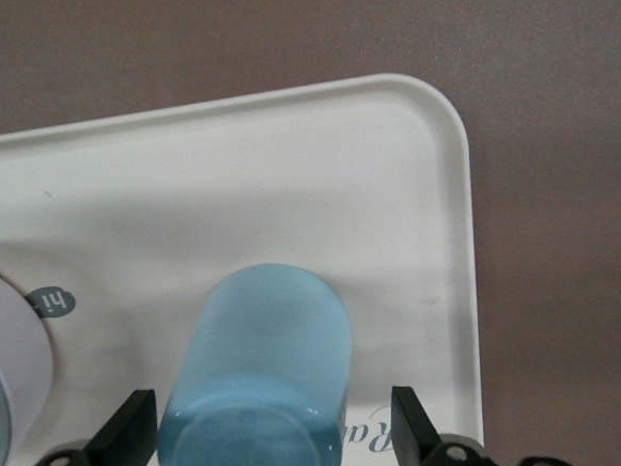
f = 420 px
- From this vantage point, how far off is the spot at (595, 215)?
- 18.9 centimetres
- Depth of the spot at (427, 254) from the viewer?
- 18.9 centimetres
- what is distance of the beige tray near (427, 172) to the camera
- 18.1 centimetres
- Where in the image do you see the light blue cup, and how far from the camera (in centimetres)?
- (260, 375), 11.5 centimetres
